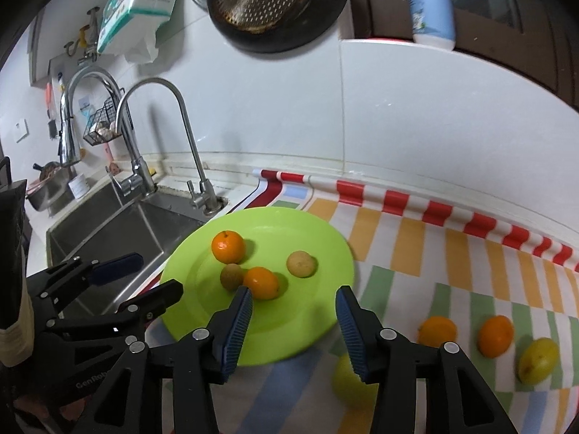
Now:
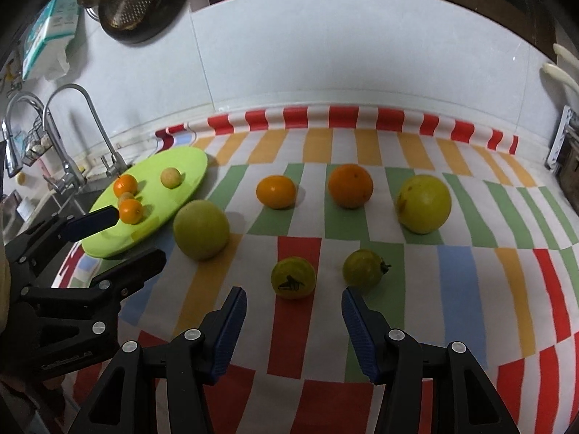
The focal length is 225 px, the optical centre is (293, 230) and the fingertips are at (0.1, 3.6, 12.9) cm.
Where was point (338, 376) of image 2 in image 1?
out of view
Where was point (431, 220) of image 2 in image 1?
[541, 377]
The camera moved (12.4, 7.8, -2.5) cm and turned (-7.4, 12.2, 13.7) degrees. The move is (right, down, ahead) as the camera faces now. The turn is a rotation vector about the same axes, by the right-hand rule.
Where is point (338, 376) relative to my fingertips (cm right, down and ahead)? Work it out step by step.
Same point in image 1: out of view, so can't triangulate
Depth by eye ~ 11.4 cm
Right of the camera ~ 2.7 cm
Down from the camera ~ 8.8 cm
Offset = (right, down, depth) - fingertips = (2.7, 8.8, 11.4) - (0.1, 3.6, 12.9) = (2.6, 5.2, -1.5) cm
Between the fingers? no
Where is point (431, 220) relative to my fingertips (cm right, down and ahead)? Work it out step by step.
Same point in image 1: (541, 377)
Lens distortion: too large to triangulate
Depth by eye ~ 15.1 cm
Right of the camera ~ 10.7 cm
Down from the camera ~ -0.8 cm
Offset = (right, down, depth) - fingertips = (10.7, -0.8, 15.1) - (0.1, 3.6, 12.9) = (10.6, -4.4, 2.2) cm
Between the fingers? no
